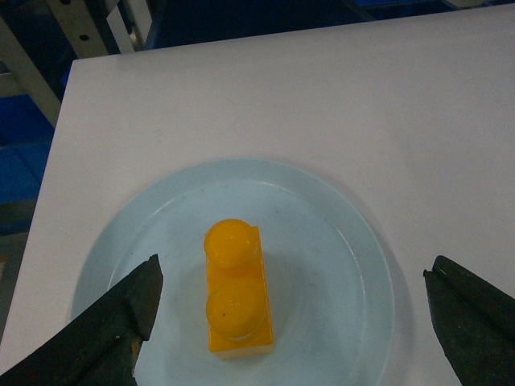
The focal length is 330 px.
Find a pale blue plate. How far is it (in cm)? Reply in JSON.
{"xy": [329, 234], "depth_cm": 21.7}
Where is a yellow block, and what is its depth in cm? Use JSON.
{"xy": [235, 291], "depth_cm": 14.4}
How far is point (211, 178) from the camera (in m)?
0.239
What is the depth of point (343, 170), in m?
0.253
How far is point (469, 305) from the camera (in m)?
0.081
